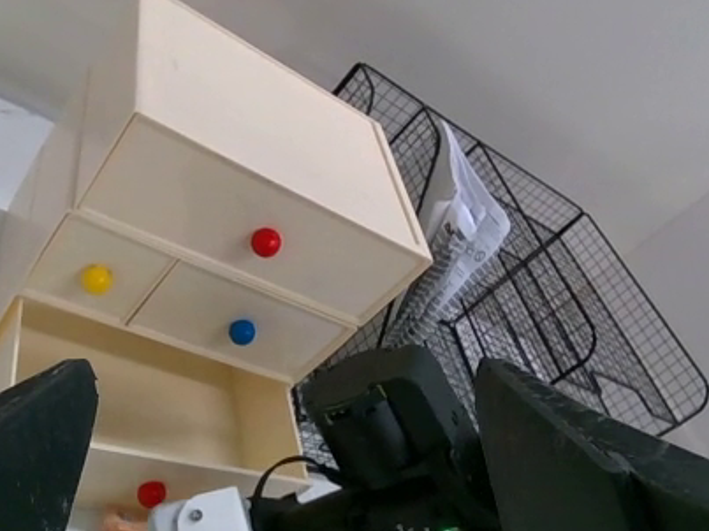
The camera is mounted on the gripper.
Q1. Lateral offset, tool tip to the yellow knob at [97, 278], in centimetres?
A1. Left by 12.7 cm

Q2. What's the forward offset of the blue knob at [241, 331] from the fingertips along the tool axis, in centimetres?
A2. ~21.2 cm

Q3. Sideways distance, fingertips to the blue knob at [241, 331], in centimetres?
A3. Left by 4.1 cm

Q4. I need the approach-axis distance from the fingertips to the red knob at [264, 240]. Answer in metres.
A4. ~0.221 m

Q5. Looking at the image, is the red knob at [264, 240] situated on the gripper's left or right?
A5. Left

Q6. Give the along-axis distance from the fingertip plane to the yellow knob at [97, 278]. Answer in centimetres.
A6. ~20.4 cm

